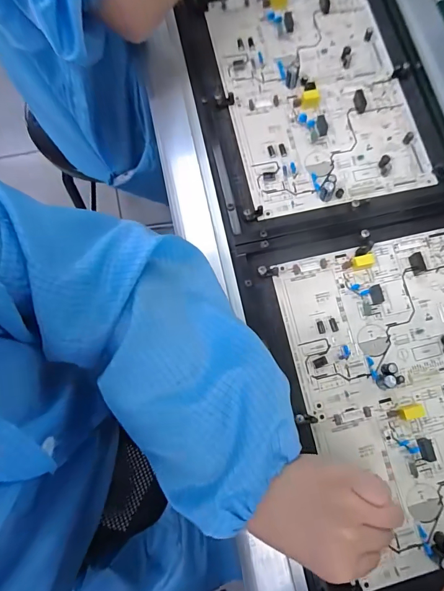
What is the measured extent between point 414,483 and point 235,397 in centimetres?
19.0

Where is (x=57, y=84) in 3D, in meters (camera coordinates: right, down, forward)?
(-0.199, -0.266, 0.501)

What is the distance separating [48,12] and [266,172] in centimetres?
21.7

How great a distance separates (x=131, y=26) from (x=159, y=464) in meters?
0.399

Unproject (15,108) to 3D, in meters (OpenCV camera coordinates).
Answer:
(-0.772, -0.721, 1.563)

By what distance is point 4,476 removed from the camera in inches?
8.54

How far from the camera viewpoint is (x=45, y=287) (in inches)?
10.29

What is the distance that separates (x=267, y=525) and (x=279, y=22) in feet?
1.680

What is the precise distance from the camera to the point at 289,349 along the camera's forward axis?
1.126 feet

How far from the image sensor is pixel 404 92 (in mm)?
398

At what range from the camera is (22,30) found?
15.23 inches

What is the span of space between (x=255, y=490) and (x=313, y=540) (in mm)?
51

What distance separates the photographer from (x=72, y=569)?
28.9 centimetres

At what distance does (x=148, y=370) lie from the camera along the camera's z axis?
0.275 m

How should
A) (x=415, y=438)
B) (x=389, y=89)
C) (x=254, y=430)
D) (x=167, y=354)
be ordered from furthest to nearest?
(x=389, y=89) > (x=415, y=438) > (x=167, y=354) > (x=254, y=430)

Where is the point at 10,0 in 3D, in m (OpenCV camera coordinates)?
(-0.180, -0.261, 0.358)

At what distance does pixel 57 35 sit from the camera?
328 millimetres

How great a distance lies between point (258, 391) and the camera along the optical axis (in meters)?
0.245

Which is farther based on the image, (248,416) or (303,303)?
(303,303)

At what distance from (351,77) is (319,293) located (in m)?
0.263

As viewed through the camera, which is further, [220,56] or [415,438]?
[220,56]

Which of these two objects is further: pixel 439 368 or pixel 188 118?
pixel 188 118

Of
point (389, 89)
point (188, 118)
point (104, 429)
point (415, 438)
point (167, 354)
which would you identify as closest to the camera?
point (167, 354)
